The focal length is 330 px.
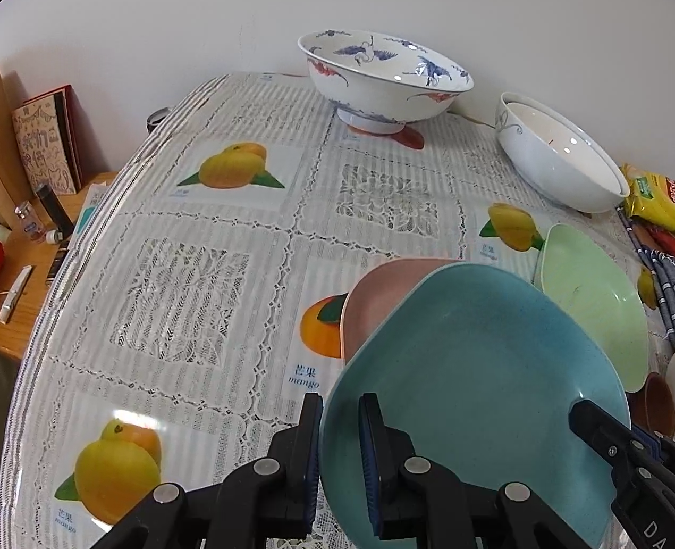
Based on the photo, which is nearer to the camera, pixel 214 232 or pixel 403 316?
pixel 403 316

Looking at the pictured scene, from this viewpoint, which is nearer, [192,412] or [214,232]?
[192,412]

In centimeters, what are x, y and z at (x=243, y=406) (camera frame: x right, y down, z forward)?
(-4.9, 6.7, 15.4)

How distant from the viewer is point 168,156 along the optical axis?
0.850 ft

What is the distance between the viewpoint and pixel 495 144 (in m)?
0.37

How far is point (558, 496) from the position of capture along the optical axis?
0.340ft

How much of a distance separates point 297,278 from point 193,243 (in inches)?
3.01

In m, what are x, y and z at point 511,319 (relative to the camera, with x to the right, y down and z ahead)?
(0.090, 0.021, 0.151)

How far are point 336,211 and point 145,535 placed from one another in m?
0.22

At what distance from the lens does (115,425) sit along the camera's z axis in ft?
0.44

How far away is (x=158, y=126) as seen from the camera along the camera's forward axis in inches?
11.49

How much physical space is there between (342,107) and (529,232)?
0.21 meters

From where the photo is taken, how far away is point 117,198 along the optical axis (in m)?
0.23

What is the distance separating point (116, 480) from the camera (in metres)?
0.12

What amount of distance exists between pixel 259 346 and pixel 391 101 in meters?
0.22

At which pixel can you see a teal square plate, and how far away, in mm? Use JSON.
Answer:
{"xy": [478, 376], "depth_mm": 141}

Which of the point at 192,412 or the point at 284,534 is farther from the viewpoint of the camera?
the point at 192,412

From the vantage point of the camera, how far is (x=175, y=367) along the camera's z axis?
15.9 cm

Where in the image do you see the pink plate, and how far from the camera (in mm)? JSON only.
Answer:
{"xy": [382, 297], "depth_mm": 183}
